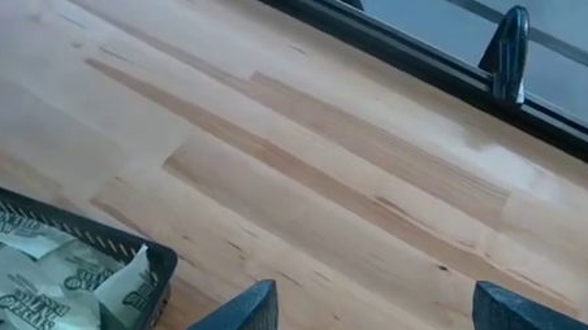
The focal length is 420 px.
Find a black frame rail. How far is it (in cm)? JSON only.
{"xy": [485, 85], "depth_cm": 34.6}
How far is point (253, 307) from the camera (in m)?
0.088
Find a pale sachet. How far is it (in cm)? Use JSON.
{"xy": [124, 292], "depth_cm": 21.1}
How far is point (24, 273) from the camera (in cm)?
20.7
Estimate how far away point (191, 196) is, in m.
0.296
